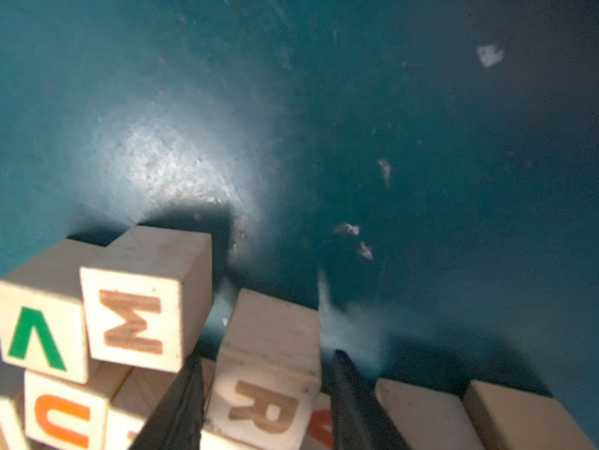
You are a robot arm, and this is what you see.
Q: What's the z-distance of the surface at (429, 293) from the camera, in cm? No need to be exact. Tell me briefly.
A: The surface at (429, 293) sits 11 centimeters from the camera.
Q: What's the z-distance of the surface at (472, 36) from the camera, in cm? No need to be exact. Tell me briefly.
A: The surface at (472, 36) sits 9 centimeters from the camera.
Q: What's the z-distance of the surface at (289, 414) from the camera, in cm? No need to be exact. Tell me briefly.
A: The surface at (289, 414) sits 9 centimeters from the camera.
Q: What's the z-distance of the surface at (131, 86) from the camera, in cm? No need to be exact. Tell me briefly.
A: The surface at (131, 86) sits 9 centimeters from the camera.
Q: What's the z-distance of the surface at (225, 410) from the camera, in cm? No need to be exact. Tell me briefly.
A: The surface at (225, 410) sits 9 centimeters from the camera.
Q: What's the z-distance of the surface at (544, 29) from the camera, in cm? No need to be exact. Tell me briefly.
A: The surface at (544, 29) sits 9 centimeters from the camera.
